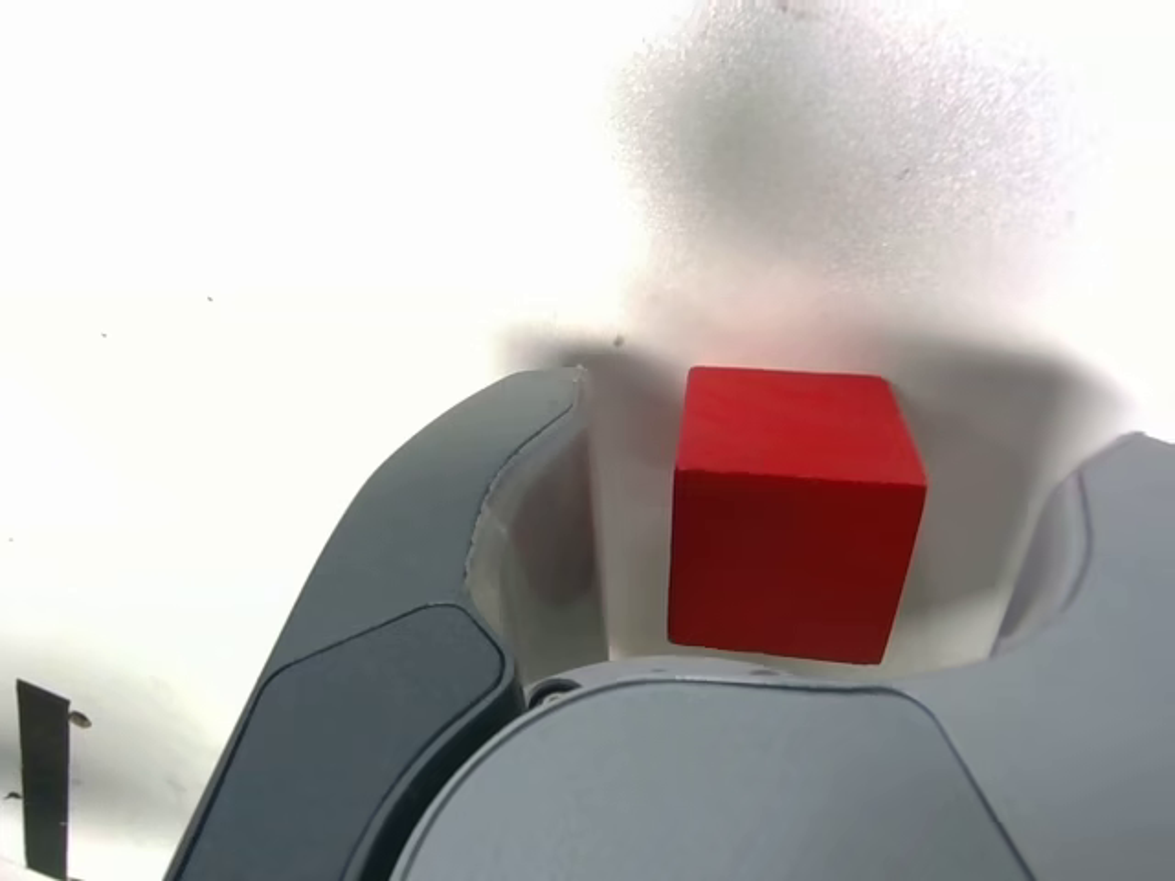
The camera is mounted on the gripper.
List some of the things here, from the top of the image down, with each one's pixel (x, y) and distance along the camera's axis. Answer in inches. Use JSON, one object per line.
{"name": "red cube", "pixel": [799, 498], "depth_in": 4.4}
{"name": "black tape strip", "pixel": [43, 716], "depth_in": 10.4}

